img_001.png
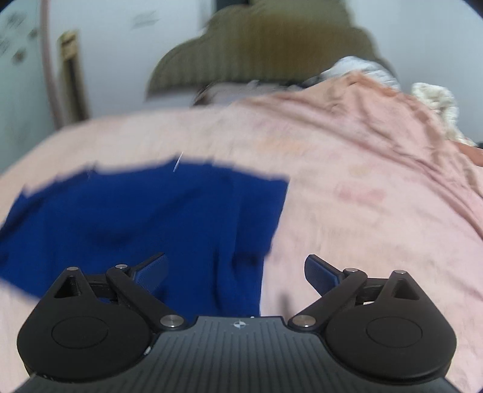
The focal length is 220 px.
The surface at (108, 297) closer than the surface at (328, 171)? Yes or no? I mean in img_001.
Yes
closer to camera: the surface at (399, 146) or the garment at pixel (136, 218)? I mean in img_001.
Of the garment at pixel (136, 218) and the surface at (399, 146), the one nearer the lens is the garment at pixel (136, 218).
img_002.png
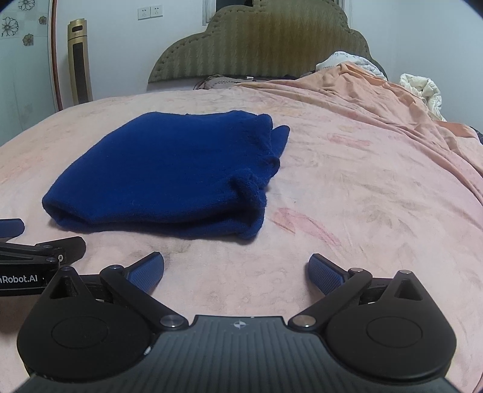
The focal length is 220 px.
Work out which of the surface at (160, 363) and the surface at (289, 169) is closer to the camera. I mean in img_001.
Depth-wise, of the surface at (160, 363) and the surface at (289, 169), the nearer is the surface at (160, 363).
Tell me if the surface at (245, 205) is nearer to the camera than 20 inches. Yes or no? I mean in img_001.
Yes
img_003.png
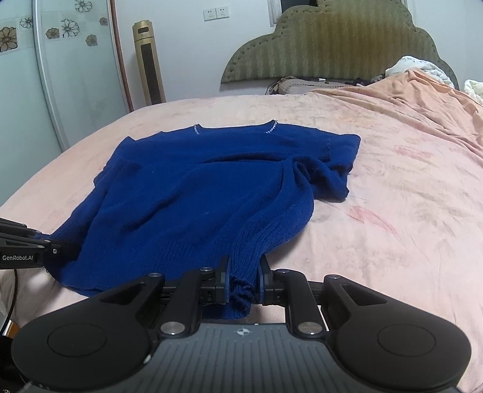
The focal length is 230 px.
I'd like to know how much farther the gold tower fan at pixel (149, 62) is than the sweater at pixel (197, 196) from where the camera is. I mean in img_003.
With the sweater at pixel (197, 196) set to zero depth, the gold tower fan at pixel (149, 62) sits at 36 inches.
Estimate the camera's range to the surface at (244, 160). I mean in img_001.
The camera depth at the surface at (244, 160) is 14 inches.
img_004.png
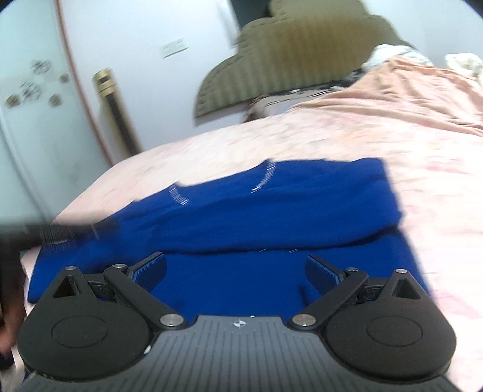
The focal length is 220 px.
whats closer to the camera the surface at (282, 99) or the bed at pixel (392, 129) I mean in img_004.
Between the surface at (282, 99) and the bed at pixel (392, 129), the one more in the foreground is the bed at pixel (392, 129).
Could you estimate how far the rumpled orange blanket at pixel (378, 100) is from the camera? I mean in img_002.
Measured from the camera, the rumpled orange blanket at pixel (378, 100) is 21 inches away.
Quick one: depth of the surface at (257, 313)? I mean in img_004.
The range from the camera to the surface at (257, 313) is 6 inches.
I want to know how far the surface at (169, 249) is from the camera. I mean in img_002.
In camera coordinates, the surface at (169, 249) has a depth of 6 inches.
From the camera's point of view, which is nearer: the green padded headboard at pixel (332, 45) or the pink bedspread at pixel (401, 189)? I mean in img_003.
In the depth comparison of the green padded headboard at pixel (332, 45) and the pink bedspread at pixel (401, 189), the closer one is the pink bedspread.
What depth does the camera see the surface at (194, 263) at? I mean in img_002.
The estimated depth of the surface at (194, 263) from the camera is 6 inches.
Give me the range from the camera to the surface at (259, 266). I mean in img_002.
The camera's distance to the surface at (259, 266) comes out to 5 inches.
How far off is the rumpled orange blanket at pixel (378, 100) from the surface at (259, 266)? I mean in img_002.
The distance separating the surface at (259, 266) and the rumpled orange blanket at pixel (378, 100) is roughly 27 inches.
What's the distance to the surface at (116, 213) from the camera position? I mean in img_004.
Relative to the camera, the surface at (116, 213) sits at a depth of 15 inches.
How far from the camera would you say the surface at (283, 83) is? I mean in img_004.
The surface at (283, 83) sits 52 inches from the camera.
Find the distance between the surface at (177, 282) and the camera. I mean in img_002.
By my estimate, the surface at (177, 282) is 5 inches from the camera.
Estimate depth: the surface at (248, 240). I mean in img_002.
The depth of the surface at (248, 240) is 6 inches.
